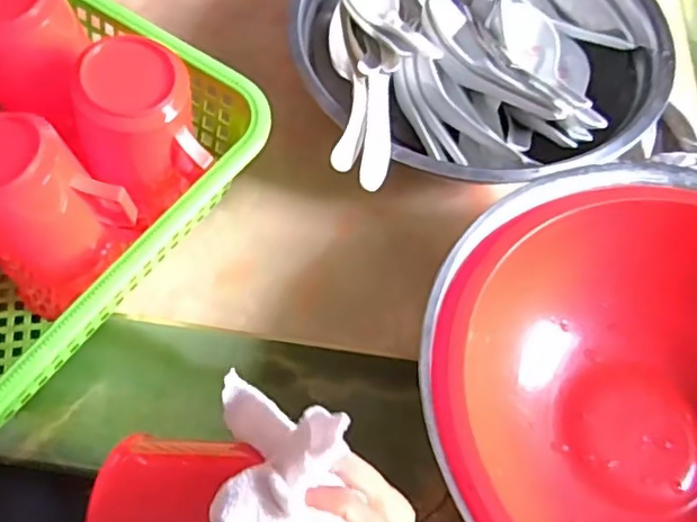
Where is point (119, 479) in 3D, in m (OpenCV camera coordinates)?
(-0.097, 0.092, 0.265)

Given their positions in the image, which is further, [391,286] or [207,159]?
[391,286]

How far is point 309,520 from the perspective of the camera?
0.218 meters

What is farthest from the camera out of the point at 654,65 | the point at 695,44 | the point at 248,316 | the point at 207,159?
the point at 695,44

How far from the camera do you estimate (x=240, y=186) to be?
475 millimetres

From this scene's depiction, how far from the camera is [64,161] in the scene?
12.70 inches

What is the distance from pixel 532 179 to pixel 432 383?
0.148 metres

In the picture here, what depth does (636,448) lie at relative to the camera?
400 mm

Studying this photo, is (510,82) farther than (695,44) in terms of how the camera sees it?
No

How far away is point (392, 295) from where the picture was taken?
0.433 m

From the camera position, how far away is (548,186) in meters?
0.408

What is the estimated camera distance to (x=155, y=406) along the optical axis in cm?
39.1

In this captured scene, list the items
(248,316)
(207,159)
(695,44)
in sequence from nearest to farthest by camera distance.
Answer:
(207,159) → (248,316) → (695,44)

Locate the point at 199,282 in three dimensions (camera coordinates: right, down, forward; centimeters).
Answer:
(-10.2, 1.5, 43.3)

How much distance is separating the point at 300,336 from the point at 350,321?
0.034 meters

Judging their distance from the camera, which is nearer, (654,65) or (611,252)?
(611,252)

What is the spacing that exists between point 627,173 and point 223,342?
0.270 metres

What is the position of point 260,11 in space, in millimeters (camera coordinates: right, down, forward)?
(-77, -211, 556)

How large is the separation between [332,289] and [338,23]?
207 millimetres

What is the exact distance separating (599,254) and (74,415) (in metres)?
0.337

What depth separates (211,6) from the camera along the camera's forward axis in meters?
0.554

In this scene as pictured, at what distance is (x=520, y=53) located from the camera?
504 millimetres

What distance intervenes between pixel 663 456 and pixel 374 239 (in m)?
0.215
